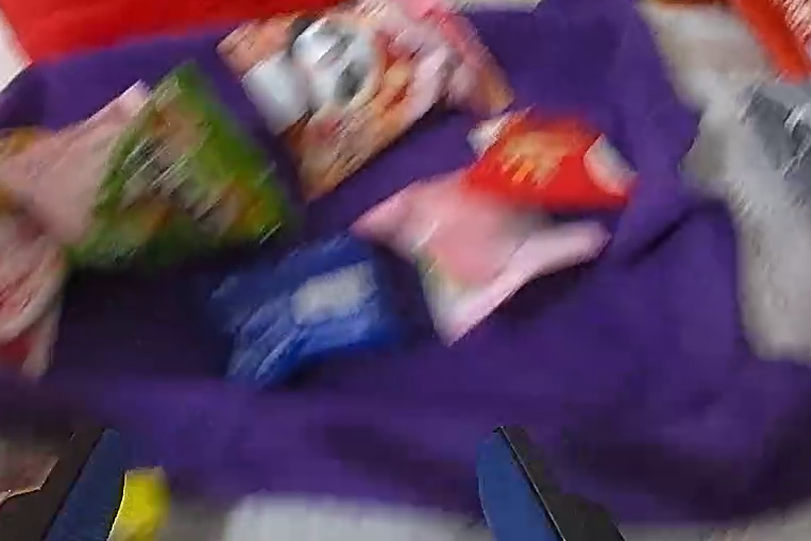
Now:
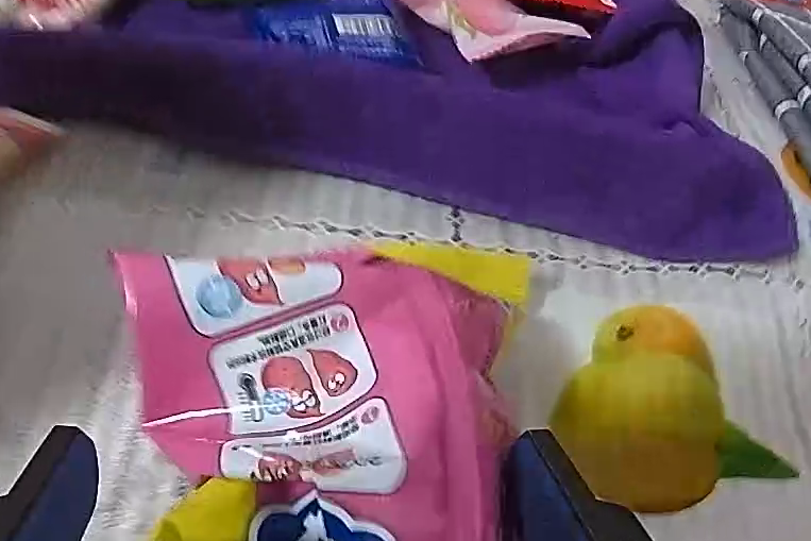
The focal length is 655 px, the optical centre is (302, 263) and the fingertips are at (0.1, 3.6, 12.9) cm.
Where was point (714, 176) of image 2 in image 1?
[769, 441]
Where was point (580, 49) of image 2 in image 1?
[594, 259]
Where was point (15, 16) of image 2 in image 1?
out of view
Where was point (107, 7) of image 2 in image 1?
[61, 295]
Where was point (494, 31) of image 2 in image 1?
[485, 280]
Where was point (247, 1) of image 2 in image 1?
[202, 267]
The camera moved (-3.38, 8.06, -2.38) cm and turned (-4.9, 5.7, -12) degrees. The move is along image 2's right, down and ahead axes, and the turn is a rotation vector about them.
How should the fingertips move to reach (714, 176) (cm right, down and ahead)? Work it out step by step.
Match in image 1: (769, 441)
Lens distortion: too large to triangulate
Estimated depth: about 16.4 cm
Right of the camera: about 12.2 cm
Down from the camera: about -2.6 cm
From the fingertips = (right, down, depth) - fingertips = (12.2, -2.6, 16.4) - (0.1, 3.6, 12.9) = (12.1, -6.2, 3.5) cm
Between the fingers? no
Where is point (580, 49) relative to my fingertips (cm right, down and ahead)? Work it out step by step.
Match in image 1: (594, 259)
Lens distortion: too large to triangulate
Estimated depth: about 22.5 cm
Right of the camera: about 10.7 cm
Down from the camera: about -8.2 cm
From the fingertips = (right, down, depth) - fingertips = (10.7, -8.2, 22.5) - (0.1, 3.6, 12.9) = (10.6, -11.8, 9.6) cm
Between the fingers? no
